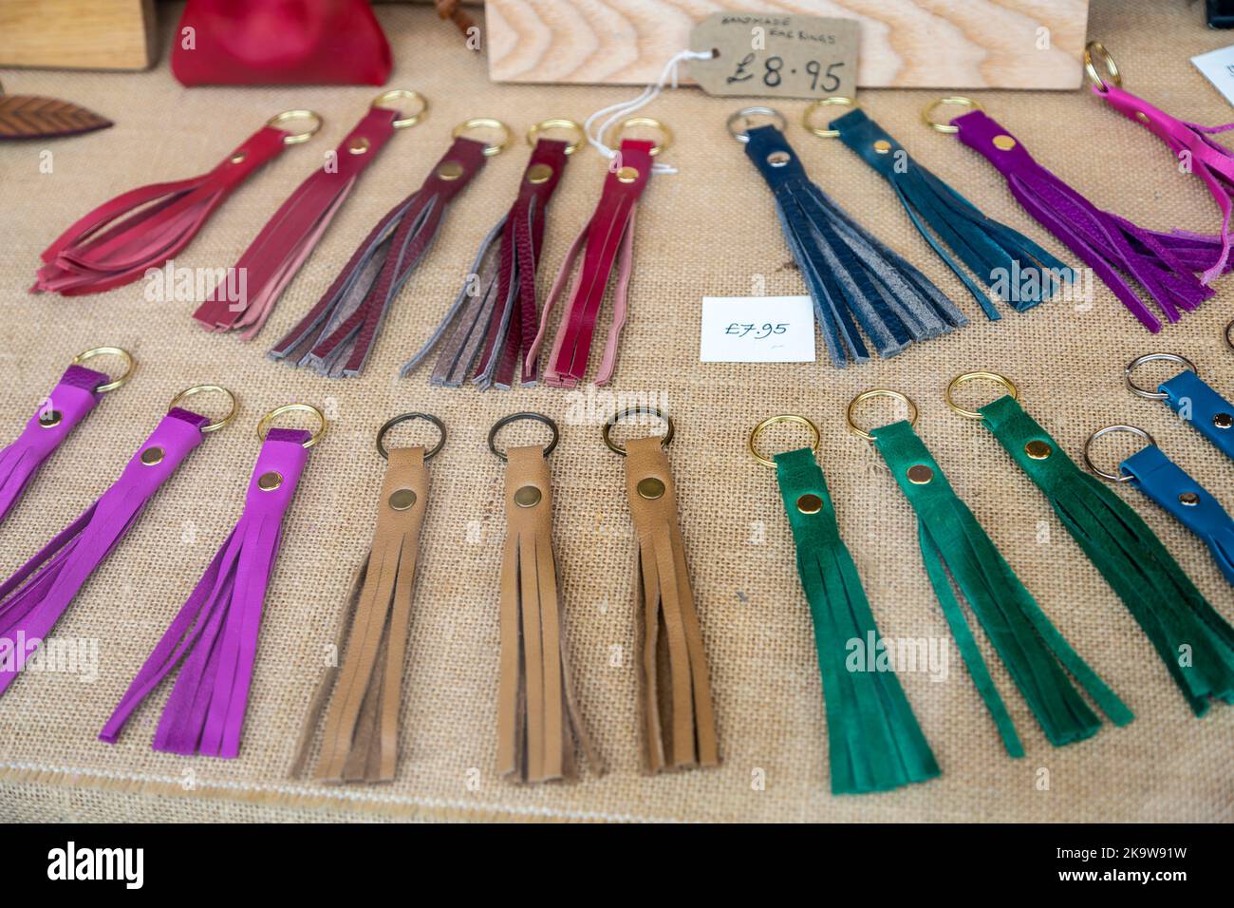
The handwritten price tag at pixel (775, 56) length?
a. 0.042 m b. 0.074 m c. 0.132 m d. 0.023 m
b.
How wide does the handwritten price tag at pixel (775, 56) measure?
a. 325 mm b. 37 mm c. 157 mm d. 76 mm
b.
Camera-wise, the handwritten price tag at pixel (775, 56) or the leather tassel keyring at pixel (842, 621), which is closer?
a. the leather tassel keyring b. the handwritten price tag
a.
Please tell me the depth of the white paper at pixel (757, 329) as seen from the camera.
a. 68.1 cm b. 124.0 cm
a.
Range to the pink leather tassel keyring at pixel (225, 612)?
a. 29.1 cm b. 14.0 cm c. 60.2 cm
c.
